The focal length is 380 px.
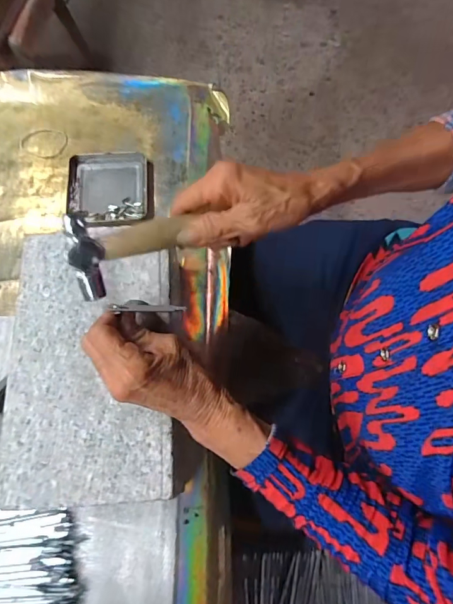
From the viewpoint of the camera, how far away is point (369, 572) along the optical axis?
25.7 cm

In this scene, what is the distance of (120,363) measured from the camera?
259 mm

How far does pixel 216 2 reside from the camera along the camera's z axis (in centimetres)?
143.0

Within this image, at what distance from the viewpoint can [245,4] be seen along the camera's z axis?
1.430 meters

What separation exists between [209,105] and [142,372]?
1.424 feet

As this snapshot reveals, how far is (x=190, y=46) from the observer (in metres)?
1.348

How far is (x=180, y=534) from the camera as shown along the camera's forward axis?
359mm

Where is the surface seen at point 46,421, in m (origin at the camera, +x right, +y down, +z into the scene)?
(-0.150, 0.101, 0.320)

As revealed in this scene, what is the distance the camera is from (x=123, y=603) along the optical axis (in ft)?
1.109

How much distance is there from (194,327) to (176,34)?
4.446 feet

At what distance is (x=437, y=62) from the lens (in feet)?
4.184

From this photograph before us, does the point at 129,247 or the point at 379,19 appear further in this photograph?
the point at 379,19

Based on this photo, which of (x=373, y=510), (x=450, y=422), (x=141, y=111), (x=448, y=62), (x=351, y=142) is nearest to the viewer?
(x=450, y=422)

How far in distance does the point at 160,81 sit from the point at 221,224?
37.4cm

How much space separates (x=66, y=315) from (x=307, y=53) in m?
1.359

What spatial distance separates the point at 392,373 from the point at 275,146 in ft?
3.394

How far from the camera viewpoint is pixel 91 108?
20.98 inches

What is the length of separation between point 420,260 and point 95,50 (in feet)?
4.383

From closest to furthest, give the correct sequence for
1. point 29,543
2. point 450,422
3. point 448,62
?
point 450,422, point 29,543, point 448,62

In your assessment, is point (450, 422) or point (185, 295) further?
point (185, 295)

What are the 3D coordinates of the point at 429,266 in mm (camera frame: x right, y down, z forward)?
(147, -26, 267)

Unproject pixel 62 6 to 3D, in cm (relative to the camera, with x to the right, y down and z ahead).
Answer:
(-45.3, -82.1, 109.2)

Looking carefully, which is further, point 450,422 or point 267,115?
point 267,115
